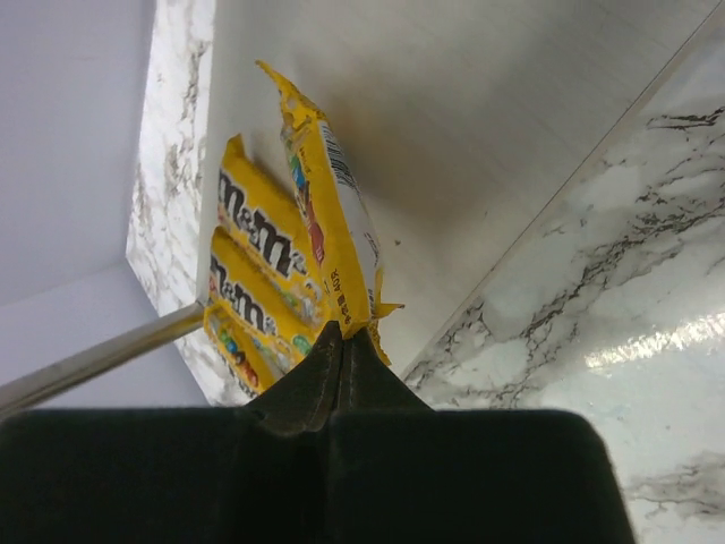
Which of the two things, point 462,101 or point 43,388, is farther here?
point 43,388

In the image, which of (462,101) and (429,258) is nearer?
(462,101)

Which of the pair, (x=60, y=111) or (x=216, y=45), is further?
(x=60, y=111)

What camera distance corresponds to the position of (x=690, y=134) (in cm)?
16.2

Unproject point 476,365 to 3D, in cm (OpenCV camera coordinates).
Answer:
(7.2, 5.9, 28.7)

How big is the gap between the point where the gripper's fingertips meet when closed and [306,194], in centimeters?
4.9

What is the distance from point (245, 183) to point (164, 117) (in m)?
0.317

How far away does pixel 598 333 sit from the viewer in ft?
0.716

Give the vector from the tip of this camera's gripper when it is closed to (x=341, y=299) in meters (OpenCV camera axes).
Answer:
(-0.001, -0.012, -0.015)

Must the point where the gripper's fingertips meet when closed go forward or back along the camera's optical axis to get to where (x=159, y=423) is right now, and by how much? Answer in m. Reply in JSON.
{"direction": "back", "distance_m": 0.115}

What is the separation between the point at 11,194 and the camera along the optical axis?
0.534 meters

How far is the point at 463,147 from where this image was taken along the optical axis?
0.157 metres

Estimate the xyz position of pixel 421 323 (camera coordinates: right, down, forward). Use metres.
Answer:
(0.026, 0.023, 0.209)

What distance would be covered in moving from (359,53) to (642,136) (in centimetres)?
11.6

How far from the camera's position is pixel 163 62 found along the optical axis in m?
0.435

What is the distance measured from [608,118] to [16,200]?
2.172 feet

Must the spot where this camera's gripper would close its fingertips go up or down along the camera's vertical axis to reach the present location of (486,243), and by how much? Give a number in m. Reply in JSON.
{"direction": "up", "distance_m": 0.031}

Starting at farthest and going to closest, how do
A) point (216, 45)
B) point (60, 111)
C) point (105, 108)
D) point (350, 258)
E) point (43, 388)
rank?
point (105, 108) → point (60, 111) → point (43, 388) → point (216, 45) → point (350, 258)

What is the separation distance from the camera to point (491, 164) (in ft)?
0.500

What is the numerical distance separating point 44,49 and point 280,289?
13.84 inches

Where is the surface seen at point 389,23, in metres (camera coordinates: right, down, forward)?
(0.008, -0.091, 0.159)

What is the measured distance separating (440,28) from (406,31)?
0.58 inches

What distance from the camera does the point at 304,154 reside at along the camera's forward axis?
0.520 feet

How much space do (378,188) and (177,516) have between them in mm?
174

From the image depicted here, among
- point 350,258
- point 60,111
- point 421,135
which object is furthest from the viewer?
point 60,111

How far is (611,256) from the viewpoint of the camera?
0.200 meters

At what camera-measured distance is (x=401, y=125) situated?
173 mm
